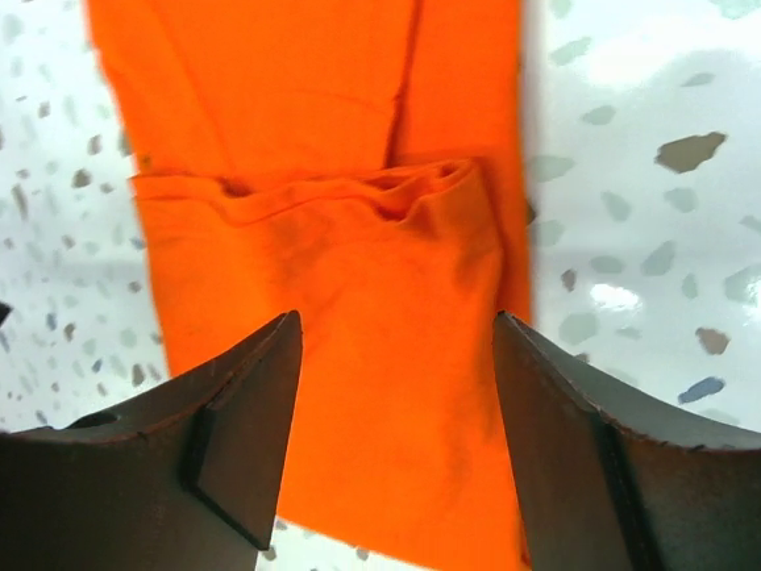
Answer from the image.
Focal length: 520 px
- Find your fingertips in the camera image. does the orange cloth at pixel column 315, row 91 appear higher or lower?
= higher
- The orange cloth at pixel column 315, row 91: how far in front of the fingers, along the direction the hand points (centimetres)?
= 10.4
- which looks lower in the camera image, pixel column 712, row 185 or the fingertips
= the fingertips
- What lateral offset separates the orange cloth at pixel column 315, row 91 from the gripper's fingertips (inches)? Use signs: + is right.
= -1.3
